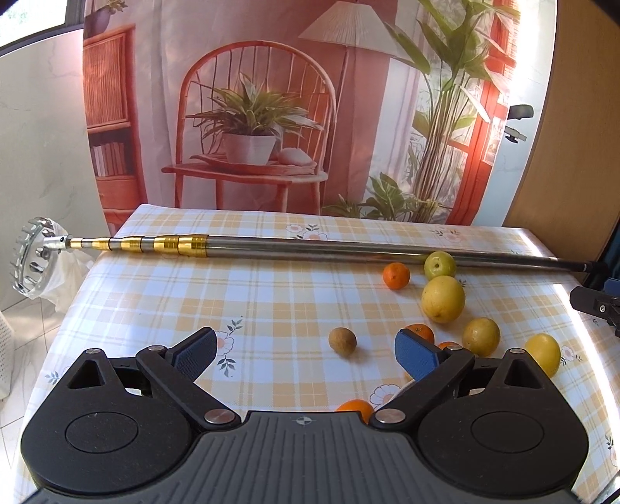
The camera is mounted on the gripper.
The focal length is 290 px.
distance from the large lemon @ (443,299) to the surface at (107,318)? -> Around 38.6cm, point to point.
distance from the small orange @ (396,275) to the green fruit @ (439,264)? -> Around 6.6cm, point to point.
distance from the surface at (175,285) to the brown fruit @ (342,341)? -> Around 21.1cm, point to point.
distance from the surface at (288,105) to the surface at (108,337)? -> Around 62.9cm, point to point.
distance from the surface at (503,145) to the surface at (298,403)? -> Around 112.3cm, point to point.
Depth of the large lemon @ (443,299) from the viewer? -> About 30.0cm.
